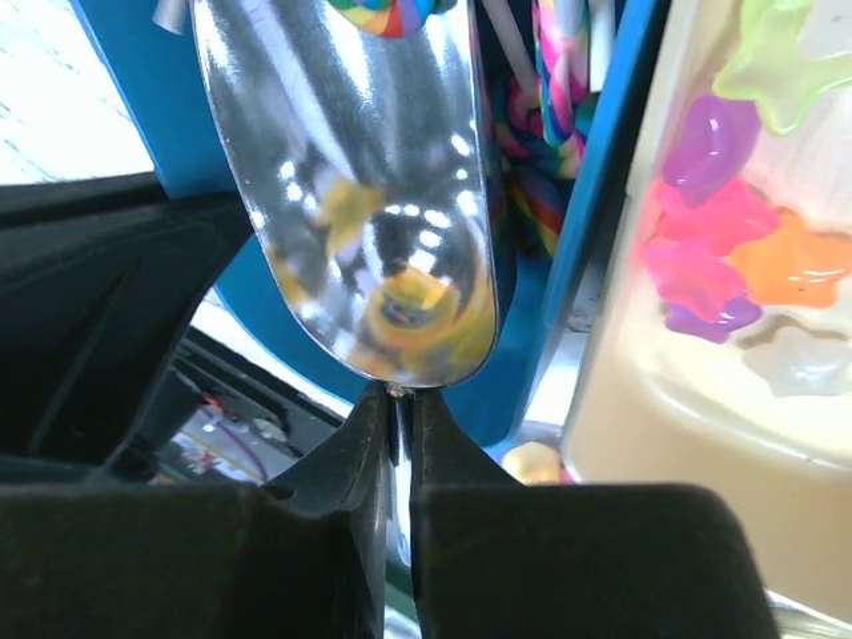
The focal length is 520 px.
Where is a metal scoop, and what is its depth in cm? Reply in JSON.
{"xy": [356, 133], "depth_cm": 9.8}
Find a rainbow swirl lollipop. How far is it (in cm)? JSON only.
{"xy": [386, 19], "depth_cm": 8.3}
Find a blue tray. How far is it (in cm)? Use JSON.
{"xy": [152, 63], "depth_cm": 11.0}
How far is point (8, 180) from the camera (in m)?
0.309
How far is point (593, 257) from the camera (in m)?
0.134
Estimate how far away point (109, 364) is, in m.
0.133
